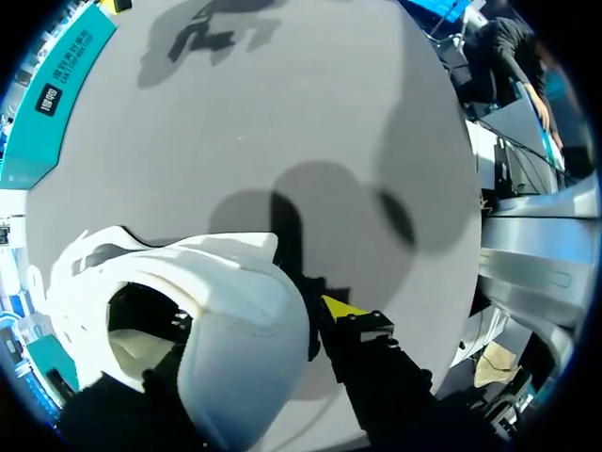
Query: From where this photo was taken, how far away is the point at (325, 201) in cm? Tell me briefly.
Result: 15 centimeters, roughly.
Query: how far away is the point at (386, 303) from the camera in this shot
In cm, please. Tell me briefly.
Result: Somewhere near 15 centimeters.
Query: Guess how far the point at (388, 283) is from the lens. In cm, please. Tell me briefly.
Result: Around 15 centimeters.
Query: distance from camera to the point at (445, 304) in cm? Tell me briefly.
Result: I'd say 15 centimeters.
